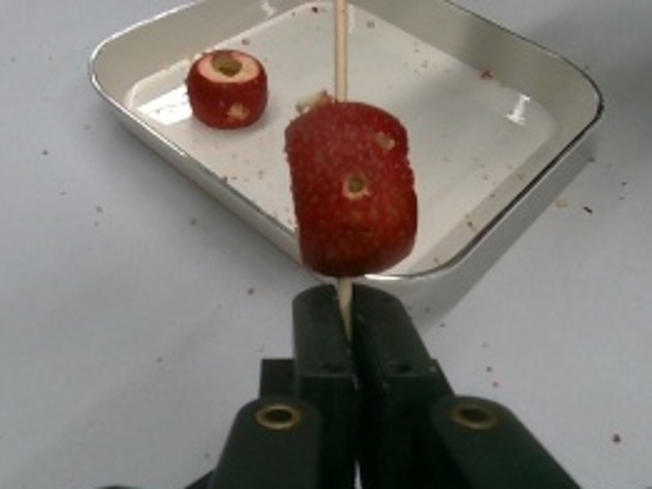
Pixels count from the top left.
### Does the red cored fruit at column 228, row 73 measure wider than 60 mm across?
no

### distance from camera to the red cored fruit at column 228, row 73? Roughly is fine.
~196 mm

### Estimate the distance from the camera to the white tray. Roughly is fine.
~220 mm

